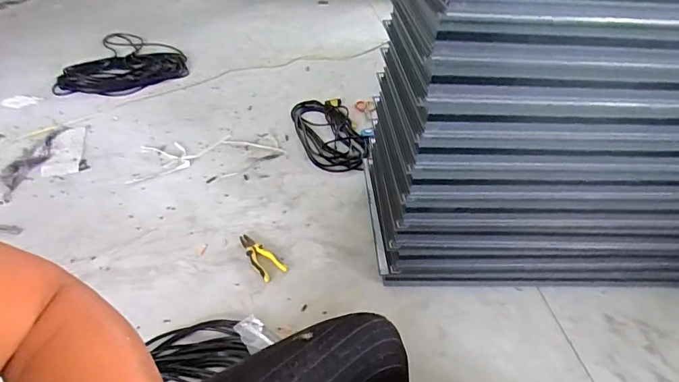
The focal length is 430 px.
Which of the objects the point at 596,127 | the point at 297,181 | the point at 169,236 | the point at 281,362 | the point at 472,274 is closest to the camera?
the point at 281,362

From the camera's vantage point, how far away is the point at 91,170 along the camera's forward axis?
1426mm

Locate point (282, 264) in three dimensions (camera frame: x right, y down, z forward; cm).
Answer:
(-15.7, 20.3, 118.3)

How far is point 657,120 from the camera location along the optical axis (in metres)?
0.886

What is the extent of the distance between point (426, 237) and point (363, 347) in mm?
629

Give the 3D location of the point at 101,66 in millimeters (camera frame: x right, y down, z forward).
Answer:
(-1015, -531, 1833)

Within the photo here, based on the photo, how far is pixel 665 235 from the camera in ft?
3.551

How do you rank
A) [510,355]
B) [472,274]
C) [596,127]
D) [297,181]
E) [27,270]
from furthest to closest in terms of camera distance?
[297,181] > [472,274] > [510,355] > [596,127] > [27,270]

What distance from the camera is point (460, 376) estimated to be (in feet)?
3.349

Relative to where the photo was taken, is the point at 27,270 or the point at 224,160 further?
the point at 224,160

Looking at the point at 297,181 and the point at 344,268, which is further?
the point at 297,181

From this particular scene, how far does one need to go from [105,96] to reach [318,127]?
0.901 metres

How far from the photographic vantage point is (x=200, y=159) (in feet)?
5.051

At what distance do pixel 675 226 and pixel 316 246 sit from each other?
923 mm

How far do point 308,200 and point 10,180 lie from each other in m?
0.931

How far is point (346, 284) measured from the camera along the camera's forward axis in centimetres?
117.0

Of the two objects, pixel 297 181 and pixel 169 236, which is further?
pixel 297 181

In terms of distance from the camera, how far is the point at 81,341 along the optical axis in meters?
0.273

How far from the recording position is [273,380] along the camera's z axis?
0.411 metres

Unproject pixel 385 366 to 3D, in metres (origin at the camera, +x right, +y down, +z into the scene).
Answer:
(0.048, 0.182, 0.448)

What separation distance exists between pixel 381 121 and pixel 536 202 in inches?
20.03

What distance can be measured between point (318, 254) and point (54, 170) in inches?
36.49

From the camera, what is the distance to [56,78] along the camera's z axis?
1.821 metres
